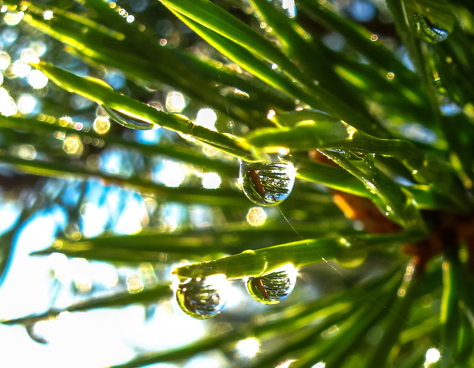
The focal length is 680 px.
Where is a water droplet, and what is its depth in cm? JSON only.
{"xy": [267, 181], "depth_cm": 3.9}
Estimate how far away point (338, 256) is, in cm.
4.1
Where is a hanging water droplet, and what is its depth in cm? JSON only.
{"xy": [203, 296], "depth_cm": 3.8}
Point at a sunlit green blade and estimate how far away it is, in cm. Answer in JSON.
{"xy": [186, 241], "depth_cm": 5.6}
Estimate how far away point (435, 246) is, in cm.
4.9
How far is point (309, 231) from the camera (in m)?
0.06
